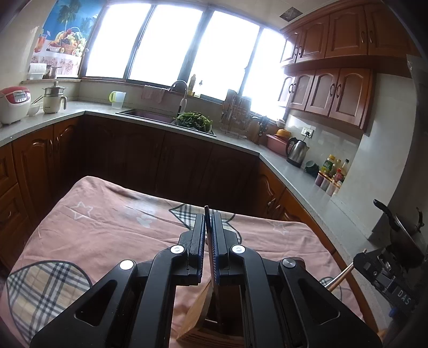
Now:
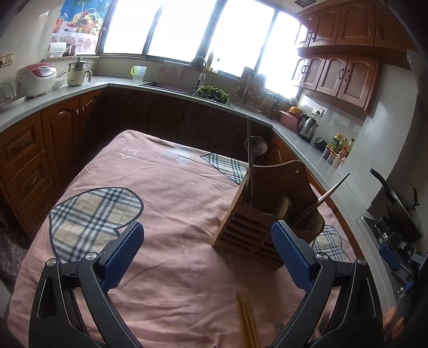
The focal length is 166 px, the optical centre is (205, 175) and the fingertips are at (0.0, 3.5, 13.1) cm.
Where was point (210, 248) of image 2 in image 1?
[173, 342]
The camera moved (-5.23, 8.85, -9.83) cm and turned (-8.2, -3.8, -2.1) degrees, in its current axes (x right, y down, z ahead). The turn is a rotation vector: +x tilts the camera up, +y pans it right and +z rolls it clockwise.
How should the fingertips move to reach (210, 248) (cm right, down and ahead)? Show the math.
Same point in image 1: (173, 342)
Lens distortion: too large to triangulate
Depth ≈ 27.3 cm
Right of the camera ≈ 0.7 cm
Down from the camera ≈ 12.8 cm
Offset = (right, down, depth) - fingertips = (0.7, 12.8, 27.3) - (0.0, 3.5, 13.1) = (0.7, 9.3, 14.2) cm
Is that point where the fingertips would close? no
